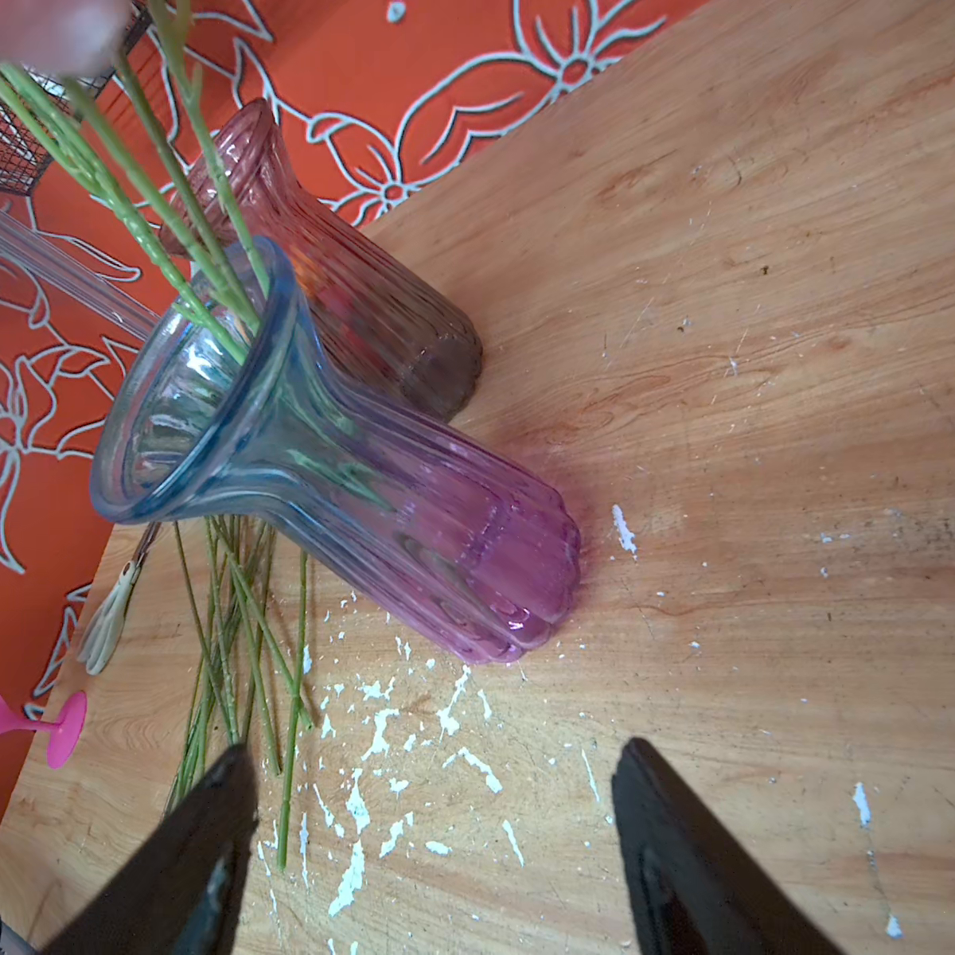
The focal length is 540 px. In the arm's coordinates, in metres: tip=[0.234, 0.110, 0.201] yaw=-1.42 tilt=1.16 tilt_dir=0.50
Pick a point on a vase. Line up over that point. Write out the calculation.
Vase: pixel (268, 439)
Going straight down, the gripper lands at: (720, 799)
Offset right in the picture ≈ -0.052 m
Offset up in the picture ≈ 0.083 m
Picture right, in the arm's axes = (cos(yaw), sin(yaw)) = (cos(-1.42), sin(-1.42)) = (0.150, -0.989)
Picture up, in the arm's axes = (-sin(yaw), cos(yaw)) = (0.989, 0.150)
Move = offset right × picture right + offset up × picture up = -0.052 × (0.150, -0.989) + 0.083 × (0.989, 0.150) = (0.074, 0.064) m
Target = tip + move = (0.234, 0.110) + (0.074, 0.064) = (0.308, 0.174) m
Distance to move = √(0.074² + 0.064²) = 0.098 m
Lined up before the move (within 0.02 m)? 0.098 ≥ 0.02, so no
